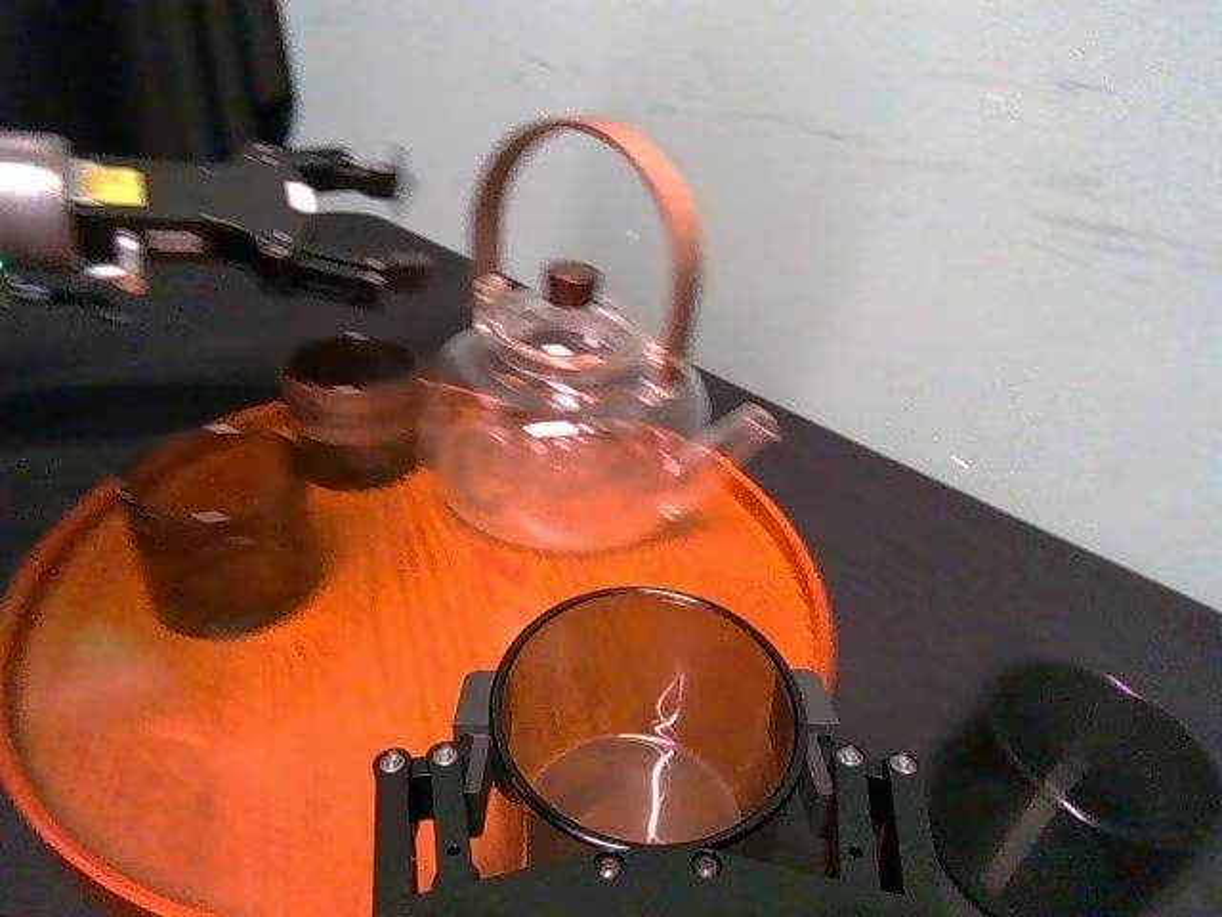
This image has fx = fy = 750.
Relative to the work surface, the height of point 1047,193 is 17.1 cm.
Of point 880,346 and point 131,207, point 131,207 is higher.
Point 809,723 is 10.9 cm above the work surface.
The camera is 23.0 cm above the work surface.
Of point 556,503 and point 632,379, point 632,379 is higher.
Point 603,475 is 5.2 cm above the work surface.
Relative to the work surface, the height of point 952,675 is 0.0 cm.
